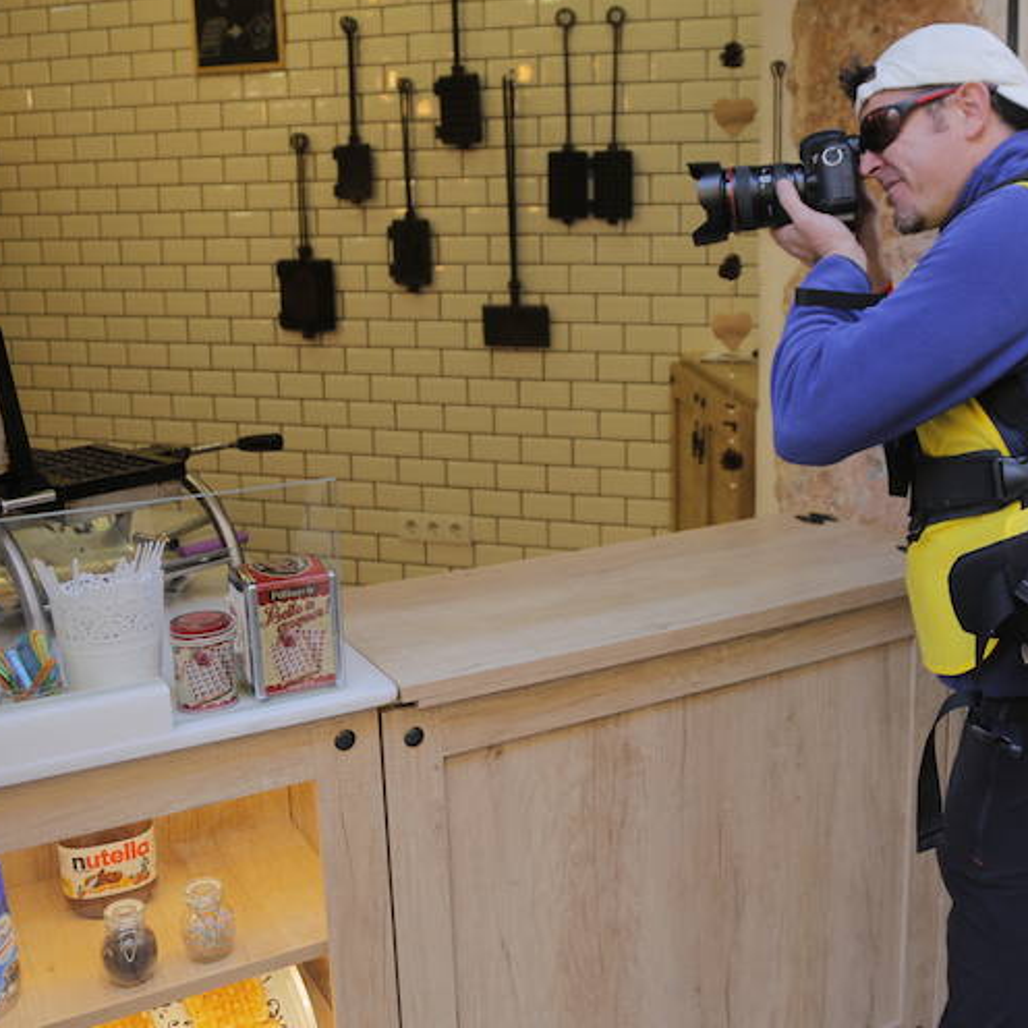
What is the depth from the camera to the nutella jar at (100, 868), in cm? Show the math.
Edges: (58, 883), (159, 857)
Real span across the view: about 14.4 cm
Span in pixels = sqrt((159 - 58)^2 + (883 - 857)^2) = 104 px
Focal length: about 1270 px
Distance = focal length * real span / span in pixels = 1270 * 14.4 / 104 = 175.8 cm
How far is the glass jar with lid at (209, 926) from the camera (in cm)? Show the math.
Edges: (208, 877), (208, 964)
Real span across the view: about 11.7 cm
Span in pixels = 964 - 877 = 87 px
Distance = focal length * real span / span in pixels = 1270 * 11.7 / 87 = 170.8 cm
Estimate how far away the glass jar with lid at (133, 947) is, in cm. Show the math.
Edges: (129, 897), (129, 987)
Real span across the view: about 11.8 cm
Span in pixels = 987 - 897 = 90 px
Distance = focal length * real span / span in pixels = 1270 * 11.8 / 90 = 166.5 cm
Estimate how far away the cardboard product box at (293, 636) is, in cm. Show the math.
Edges: (286, 556), (286, 695)
Real span across the view: about 18.0 cm
Span in pixels = 695 - 556 = 139 px
Distance = focal length * real span / span in pixels = 1270 * 18.0 / 139 = 164.5 cm
